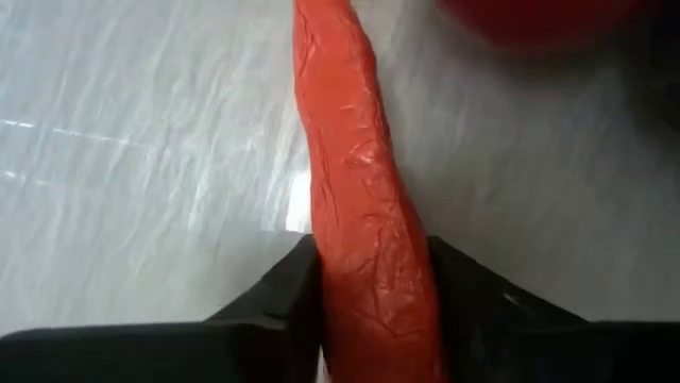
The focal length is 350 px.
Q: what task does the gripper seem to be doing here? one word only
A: grasping
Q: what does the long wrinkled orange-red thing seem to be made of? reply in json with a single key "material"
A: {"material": "clay or soft plastic"}
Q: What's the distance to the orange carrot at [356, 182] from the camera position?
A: Approximately 3.5 inches.
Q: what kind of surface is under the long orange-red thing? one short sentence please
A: the long orange-red thing is over a shiny, streaky grey surface.
